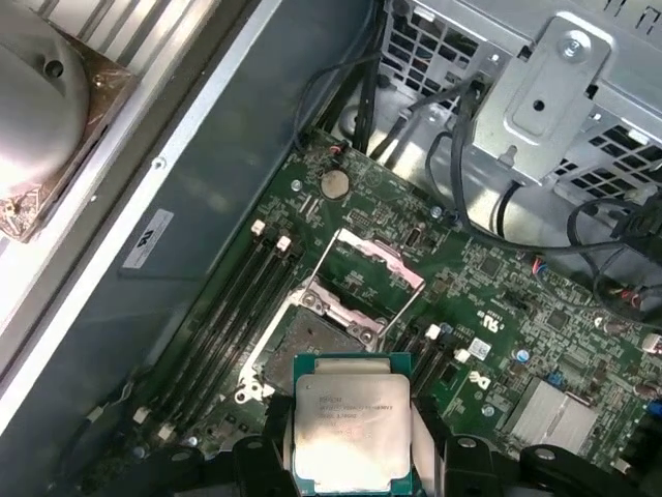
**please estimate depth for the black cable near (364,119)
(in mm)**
305

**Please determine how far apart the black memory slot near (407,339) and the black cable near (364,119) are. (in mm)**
162

